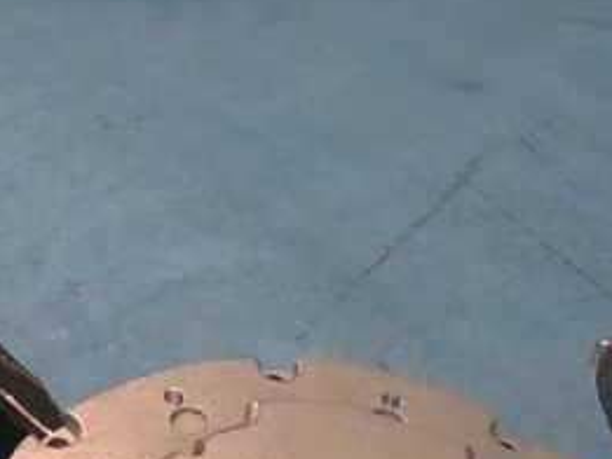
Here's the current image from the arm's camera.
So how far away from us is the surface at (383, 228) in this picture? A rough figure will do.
25 centimetres.
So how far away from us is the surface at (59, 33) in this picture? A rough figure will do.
37 centimetres.
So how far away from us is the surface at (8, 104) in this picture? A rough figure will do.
32 centimetres.
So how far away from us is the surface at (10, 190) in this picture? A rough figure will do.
28 centimetres.
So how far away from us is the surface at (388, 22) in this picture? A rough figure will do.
35 centimetres.
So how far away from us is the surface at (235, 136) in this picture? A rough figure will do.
29 centimetres.
